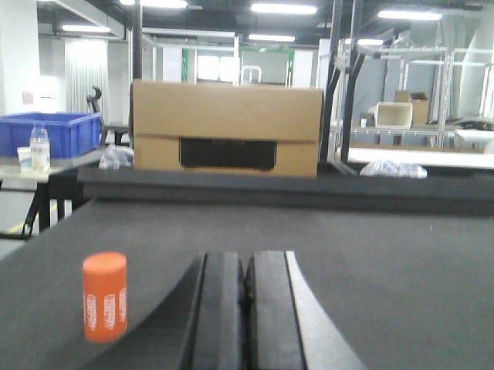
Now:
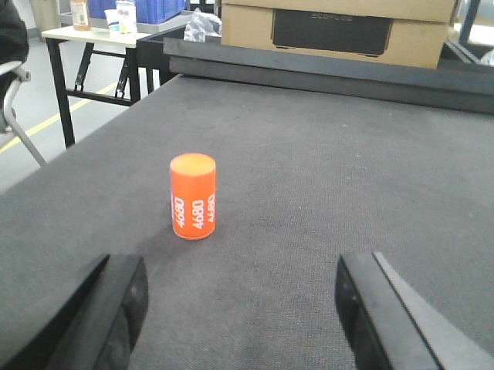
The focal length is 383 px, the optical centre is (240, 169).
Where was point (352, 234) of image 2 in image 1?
hidden
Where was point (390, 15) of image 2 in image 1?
[273, 139]
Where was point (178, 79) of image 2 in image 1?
[92, 204]
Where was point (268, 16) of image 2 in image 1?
[175, 144]
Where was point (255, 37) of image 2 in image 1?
[165, 161]
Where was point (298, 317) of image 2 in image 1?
out of view
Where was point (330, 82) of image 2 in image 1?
[233, 195]
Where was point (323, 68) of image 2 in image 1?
[225, 183]
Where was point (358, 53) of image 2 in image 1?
[253, 169]
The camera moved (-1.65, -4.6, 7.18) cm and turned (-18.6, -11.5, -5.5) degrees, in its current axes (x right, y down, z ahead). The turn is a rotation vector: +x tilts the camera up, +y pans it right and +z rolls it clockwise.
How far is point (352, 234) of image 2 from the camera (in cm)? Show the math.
Same point in image 1: hidden, so can't triangulate
Depth ≈ 43.2 cm
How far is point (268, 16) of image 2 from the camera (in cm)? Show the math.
Same point in image 1: (175, 144)
Lens distortion: small
With the camera's turn undone = (175, 144) rotated by (18.6, 11.5, 5.5) degrees = (260, 10)
Parallax in x = 260 − 268 = -8 px, too small to triangulate
Depth ≈ 82.9 cm
